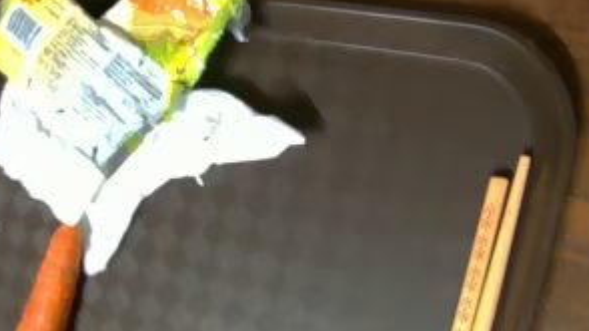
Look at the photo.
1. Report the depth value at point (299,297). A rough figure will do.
It's roughly 0.28 meters from the lens.
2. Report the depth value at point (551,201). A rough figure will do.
It's roughly 0.25 meters from the lens.
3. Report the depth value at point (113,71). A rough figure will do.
It's roughly 0.30 meters from the lens.
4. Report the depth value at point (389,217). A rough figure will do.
It's roughly 0.28 meters from the lens.
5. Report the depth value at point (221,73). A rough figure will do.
It's roughly 0.31 meters from the lens.
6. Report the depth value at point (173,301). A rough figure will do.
It's roughly 0.30 meters from the lens.
